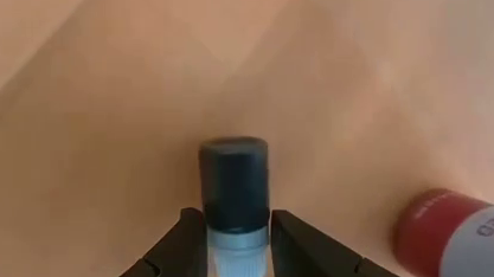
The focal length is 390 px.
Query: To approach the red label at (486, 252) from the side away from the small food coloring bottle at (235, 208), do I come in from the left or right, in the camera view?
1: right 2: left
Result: 1
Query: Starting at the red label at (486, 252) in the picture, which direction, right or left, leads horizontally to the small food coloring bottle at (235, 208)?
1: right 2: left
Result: 2
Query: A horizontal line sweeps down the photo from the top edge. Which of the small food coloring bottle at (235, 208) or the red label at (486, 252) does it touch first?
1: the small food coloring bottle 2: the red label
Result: 1
